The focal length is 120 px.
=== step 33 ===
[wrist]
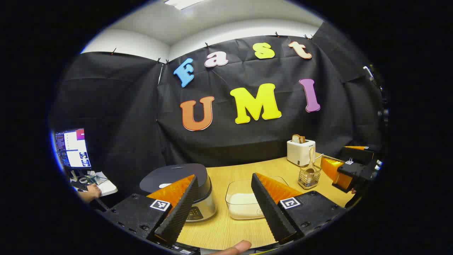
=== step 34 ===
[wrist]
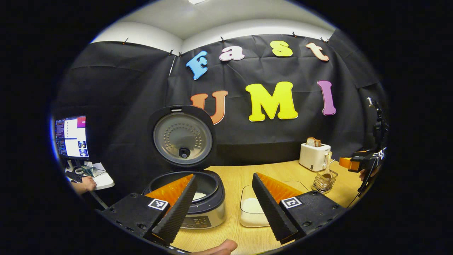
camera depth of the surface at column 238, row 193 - 14.9 in
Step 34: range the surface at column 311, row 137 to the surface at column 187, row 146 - 24.4 in
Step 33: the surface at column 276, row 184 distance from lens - 4.0 in
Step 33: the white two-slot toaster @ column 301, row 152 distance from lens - 18.7 in
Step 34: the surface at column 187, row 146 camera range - 13.6 in
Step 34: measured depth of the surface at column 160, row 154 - 12.7 in
